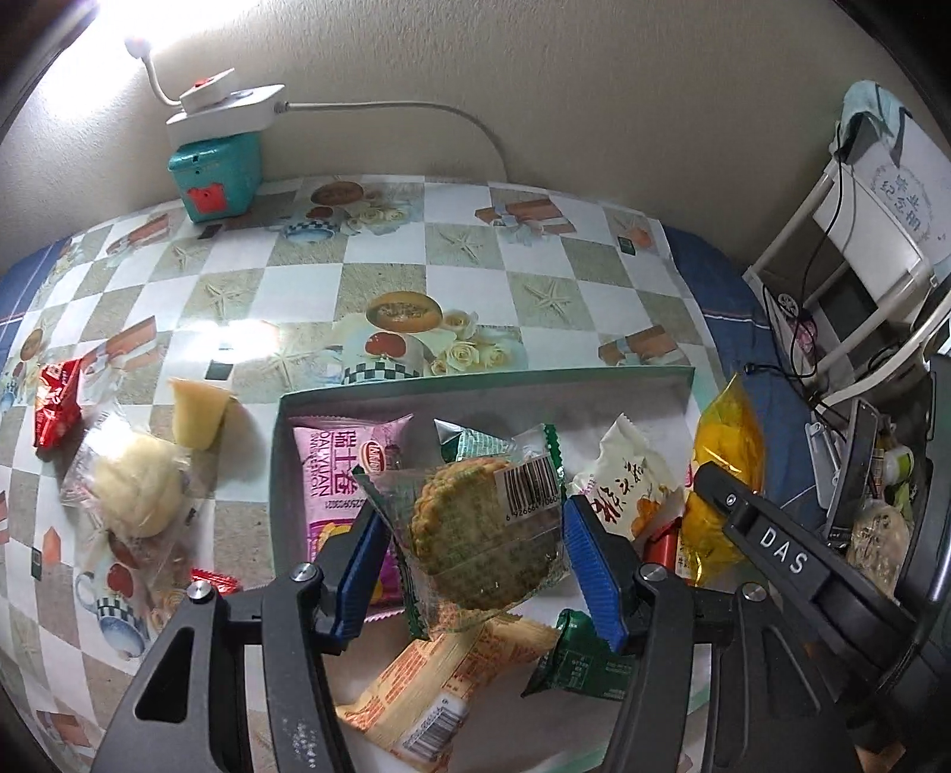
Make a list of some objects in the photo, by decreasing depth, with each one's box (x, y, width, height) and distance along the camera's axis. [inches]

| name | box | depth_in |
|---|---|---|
| teal box | [168, 132, 94, 90] | 8.6 |
| dark green snack packet | [434, 419, 82, 44] | 7.4 |
| yellow snack packet | [681, 375, 85, 210] | 6.4 |
| pink snack packet | [294, 414, 118, 205] | 6.3 |
| red candy packet | [191, 568, 52, 28] | 5.7 |
| dark green snack packet | [521, 609, 117, 92] | 5.7 |
| yellow snack packet | [336, 614, 223, 159] | 4.4 |

